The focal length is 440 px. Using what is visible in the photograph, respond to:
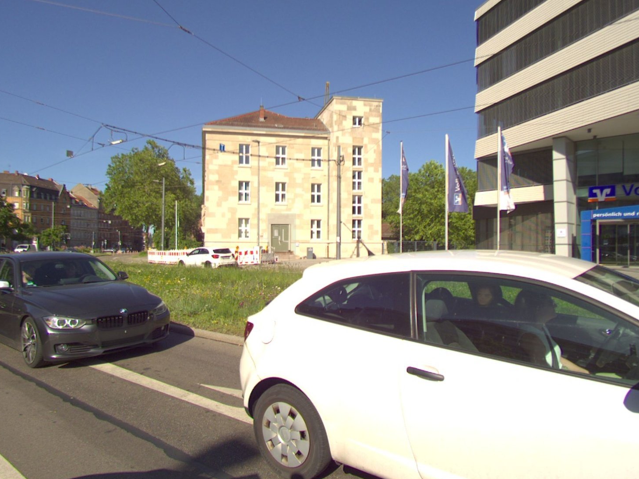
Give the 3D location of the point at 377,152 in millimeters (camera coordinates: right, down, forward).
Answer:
(5581, -8310, 43808)

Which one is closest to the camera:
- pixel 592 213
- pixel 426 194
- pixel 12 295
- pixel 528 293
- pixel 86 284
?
pixel 528 293

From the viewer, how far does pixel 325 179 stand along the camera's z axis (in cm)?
4385

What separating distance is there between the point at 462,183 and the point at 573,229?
12.2 metres

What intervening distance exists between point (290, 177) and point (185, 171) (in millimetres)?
31454

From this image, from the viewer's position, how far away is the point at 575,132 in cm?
2908

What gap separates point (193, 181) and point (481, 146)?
46516 mm

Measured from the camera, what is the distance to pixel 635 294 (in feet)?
6.20

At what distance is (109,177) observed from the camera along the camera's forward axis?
201ft

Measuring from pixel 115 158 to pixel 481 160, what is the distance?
5317cm

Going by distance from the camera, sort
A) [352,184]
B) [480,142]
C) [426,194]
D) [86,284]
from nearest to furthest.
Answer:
[86,284] < [480,142] < [352,184] < [426,194]

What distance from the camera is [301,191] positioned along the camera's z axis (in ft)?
142

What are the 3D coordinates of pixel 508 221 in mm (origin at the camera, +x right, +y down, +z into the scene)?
(15208, -1430, 37080)

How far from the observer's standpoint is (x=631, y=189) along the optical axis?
29.3 metres

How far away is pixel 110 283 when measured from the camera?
615 centimetres

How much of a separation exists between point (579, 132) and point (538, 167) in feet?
14.3

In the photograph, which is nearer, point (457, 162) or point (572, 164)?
point (457, 162)

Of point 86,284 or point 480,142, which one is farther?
point 480,142

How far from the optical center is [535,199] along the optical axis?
3303 cm

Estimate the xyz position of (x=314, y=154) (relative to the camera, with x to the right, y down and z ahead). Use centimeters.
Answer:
(-60, -820, 4377)

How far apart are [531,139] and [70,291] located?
3175 cm

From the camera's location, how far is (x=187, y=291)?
1106cm

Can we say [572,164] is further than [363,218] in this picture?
No
